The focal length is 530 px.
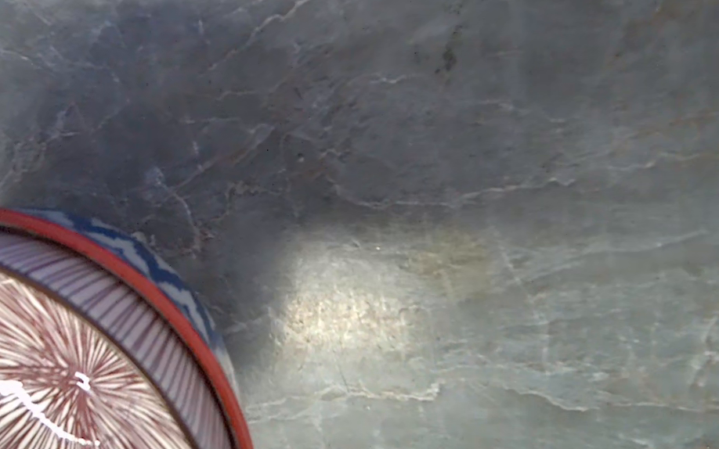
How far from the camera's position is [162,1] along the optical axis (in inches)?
5.19

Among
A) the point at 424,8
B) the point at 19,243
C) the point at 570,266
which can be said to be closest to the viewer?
the point at 19,243

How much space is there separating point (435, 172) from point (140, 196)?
83 mm

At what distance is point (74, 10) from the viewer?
130mm

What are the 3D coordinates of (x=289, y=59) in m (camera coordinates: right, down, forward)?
(-0.019, -0.041, 0.139)

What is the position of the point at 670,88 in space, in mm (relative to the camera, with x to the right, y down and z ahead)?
(70, -31, 148)

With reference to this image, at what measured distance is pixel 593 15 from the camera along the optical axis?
0.466 ft

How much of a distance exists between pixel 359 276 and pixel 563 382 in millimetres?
62

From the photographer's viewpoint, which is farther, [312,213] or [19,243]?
[312,213]

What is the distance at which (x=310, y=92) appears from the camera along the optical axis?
0.465ft

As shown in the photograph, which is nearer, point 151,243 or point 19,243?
point 19,243

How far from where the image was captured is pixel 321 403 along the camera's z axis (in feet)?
0.553

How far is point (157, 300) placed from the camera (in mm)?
95

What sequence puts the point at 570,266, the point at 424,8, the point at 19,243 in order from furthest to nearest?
the point at 570,266
the point at 424,8
the point at 19,243

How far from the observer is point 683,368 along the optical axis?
6.69 inches

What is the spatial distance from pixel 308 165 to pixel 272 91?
0.021 metres

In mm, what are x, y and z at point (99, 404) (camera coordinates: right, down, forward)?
(-71, 46, 134)

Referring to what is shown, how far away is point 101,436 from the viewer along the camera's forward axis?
0.446ft

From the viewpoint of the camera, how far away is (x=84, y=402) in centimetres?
13.4

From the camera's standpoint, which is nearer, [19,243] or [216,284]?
[19,243]

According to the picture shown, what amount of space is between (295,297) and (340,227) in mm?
24

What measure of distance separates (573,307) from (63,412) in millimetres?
142
